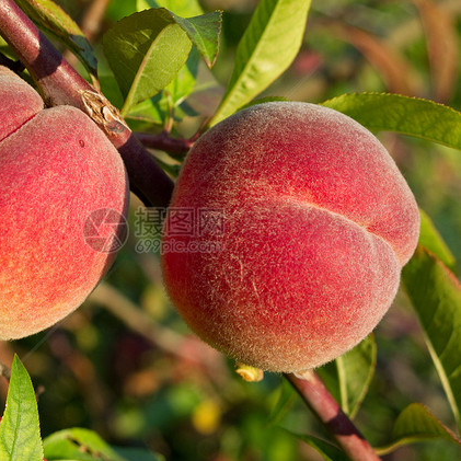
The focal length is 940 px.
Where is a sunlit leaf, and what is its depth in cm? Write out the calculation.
Pixel: (16, 422)
Endpoints: (11, 459), (18, 357)
Size in the image = √((18 − 11)² + (459 − 357)²) = 102 px
Actual size ≈ 2.3 cm
Depth = focal length × actual size / size in the image = 940 × 2.3 / 102 = 21.2 cm
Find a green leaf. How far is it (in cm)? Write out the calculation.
Pixel: (89, 448)
Endpoints: (43, 441), (158, 458)
Size in the image = √((158 − 43)² + (458 − 441)²) = 116 px
Actual size ≈ 3.7 cm
Depth = focal length × actual size / size in the image = 940 × 3.7 / 116 = 30.0 cm
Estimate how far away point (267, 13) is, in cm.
28.4
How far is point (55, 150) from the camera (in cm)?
22.4
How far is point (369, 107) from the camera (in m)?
0.27
